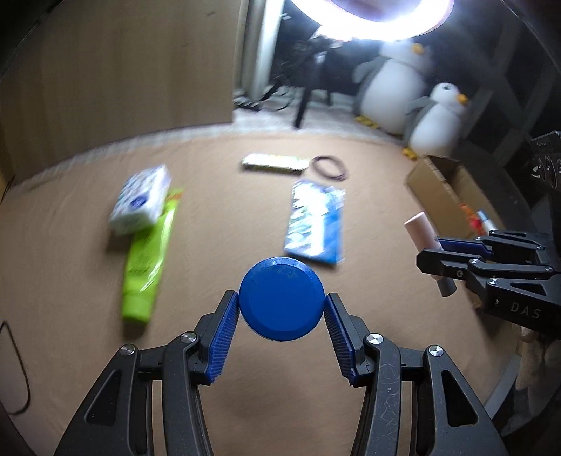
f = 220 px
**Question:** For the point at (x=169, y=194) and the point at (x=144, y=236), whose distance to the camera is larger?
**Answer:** the point at (x=169, y=194)

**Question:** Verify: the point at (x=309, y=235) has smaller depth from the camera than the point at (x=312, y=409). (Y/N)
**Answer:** N

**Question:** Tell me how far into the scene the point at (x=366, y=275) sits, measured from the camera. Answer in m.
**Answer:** approximately 0.224 m

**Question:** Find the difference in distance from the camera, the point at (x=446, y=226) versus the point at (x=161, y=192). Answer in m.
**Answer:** approximately 0.062 m

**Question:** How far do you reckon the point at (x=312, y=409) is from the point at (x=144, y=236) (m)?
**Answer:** approximately 0.229 m

